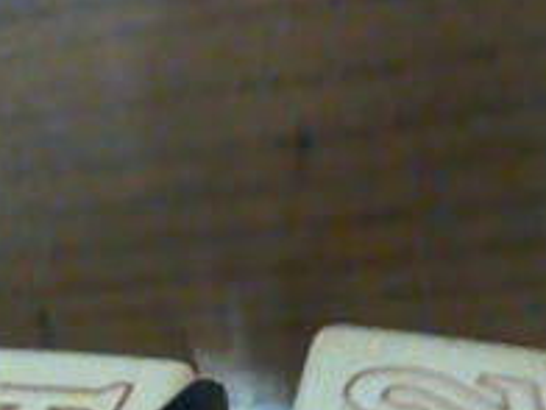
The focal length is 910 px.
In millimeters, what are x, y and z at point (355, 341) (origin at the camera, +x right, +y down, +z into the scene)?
(10, 15, 104)

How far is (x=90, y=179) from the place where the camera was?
0.355 feet

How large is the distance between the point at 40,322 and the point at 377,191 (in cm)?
4.3

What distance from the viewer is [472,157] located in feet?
0.328

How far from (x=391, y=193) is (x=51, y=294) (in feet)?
0.137

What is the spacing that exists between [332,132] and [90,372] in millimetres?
39

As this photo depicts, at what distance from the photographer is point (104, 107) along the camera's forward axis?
0.106 metres

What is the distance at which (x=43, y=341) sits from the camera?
0.377 ft

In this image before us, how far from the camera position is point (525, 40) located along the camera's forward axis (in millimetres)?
95

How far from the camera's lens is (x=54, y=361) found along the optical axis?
112mm

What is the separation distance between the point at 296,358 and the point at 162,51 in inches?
1.53

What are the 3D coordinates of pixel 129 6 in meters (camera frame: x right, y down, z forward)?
(-0.015, -0.022, 0.102)

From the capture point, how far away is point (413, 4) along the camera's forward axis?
0.316ft

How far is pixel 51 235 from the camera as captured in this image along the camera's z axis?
0.364ft

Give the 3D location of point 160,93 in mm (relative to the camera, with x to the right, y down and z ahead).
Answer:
(-12, -13, 104)

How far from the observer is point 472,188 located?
10.1 centimetres
